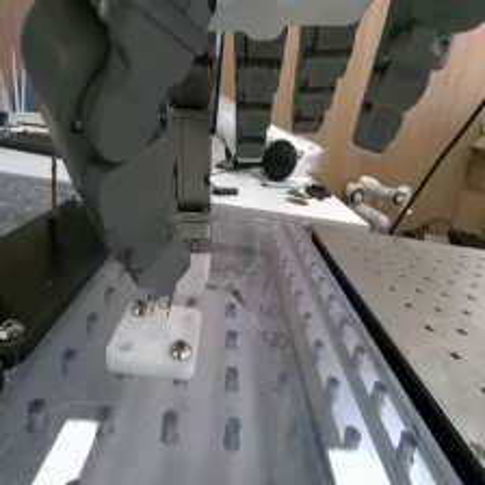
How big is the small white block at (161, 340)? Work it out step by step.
Real size ≈ 4.0 cm
Opposite edges: (112, 335), (198, 345)
Apparent size = √((198 - 112)² + (345 - 335)²) = 87 px
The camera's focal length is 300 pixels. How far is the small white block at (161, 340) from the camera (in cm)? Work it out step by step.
Depth = focal length · real size / apparent size = 300 · 4.0 / 87 = 13.8 cm
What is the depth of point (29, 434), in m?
0.10
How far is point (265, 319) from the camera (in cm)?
18.1
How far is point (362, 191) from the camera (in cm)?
241.5
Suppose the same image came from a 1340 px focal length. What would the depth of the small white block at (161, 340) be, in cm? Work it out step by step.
Depth = focal length · real size / apparent size = 1340 · 4.0 / 87 = 61.6 cm
